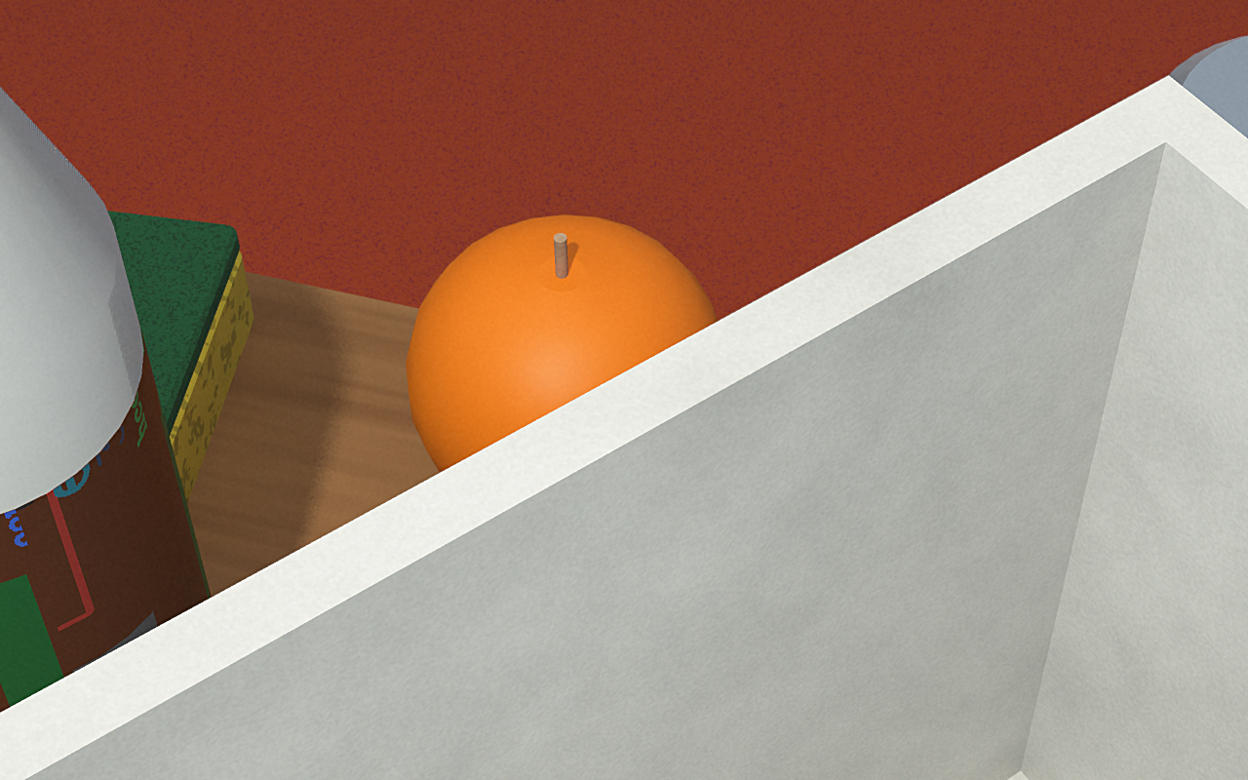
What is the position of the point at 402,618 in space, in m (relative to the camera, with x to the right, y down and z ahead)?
(-0.027, 0.027, 0.281)

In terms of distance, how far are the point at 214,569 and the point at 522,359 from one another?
0.086m

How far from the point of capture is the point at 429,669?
0.292 meters

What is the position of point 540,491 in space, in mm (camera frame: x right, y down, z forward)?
(-10, 12, 281)

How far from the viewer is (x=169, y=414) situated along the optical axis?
471mm

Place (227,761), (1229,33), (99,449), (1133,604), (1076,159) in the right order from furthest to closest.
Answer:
(1229,33), (1133,604), (99,449), (1076,159), (227,761)

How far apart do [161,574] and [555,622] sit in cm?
10.9

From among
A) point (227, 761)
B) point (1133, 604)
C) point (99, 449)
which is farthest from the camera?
point (1133, 604)

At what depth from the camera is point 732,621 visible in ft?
1.094

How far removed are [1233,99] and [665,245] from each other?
1.150 m

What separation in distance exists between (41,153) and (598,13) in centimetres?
135.1

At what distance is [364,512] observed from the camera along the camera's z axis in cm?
49.1

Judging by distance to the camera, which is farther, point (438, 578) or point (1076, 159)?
point (1076, 159)

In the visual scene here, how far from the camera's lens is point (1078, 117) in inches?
62.66

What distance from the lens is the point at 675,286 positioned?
45.9 centimetres

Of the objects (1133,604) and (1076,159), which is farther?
(1133,604)

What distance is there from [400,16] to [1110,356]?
53.58 inches

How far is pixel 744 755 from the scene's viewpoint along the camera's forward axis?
14.40 inches

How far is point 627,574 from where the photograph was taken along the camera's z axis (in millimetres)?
307

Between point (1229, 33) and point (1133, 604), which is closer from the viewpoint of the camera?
point (1133, 604)

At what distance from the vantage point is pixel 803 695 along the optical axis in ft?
1.196

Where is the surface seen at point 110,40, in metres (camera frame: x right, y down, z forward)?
(-0.362, -0.247, 1.653)
